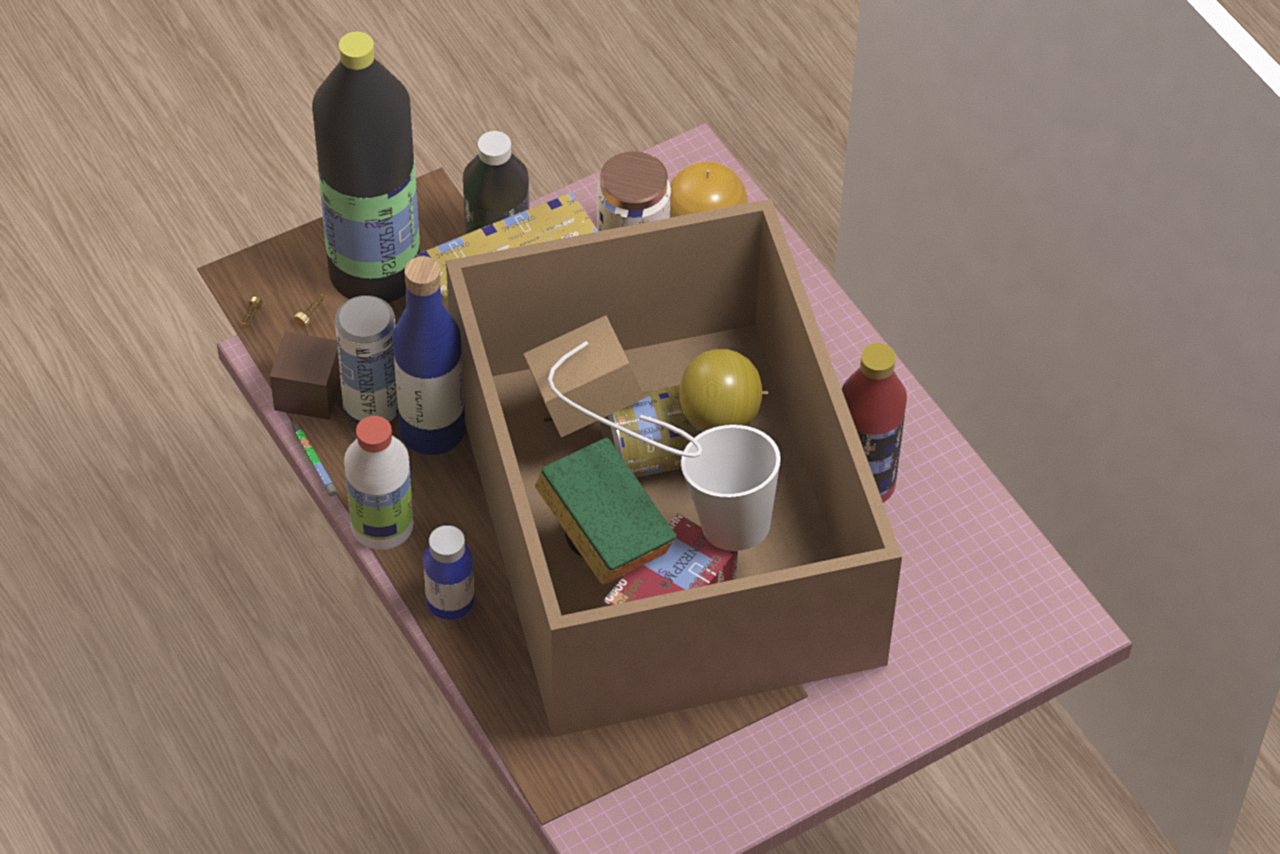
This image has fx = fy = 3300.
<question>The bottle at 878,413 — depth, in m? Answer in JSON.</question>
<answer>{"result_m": 2.88}</answer>
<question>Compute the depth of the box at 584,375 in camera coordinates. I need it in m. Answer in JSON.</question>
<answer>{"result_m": 2.92}</answer>
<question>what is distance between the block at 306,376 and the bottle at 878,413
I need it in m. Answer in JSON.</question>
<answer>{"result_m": 0.52}</answer>
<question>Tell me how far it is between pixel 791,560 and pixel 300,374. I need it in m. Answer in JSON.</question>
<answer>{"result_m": 0.48}</answer>
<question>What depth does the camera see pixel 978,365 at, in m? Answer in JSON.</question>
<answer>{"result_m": 3.39}</answer>
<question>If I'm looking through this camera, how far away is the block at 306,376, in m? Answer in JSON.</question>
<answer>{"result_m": 3.00}</answer>
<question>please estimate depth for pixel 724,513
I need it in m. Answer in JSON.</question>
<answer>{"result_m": 2.81}</answer>
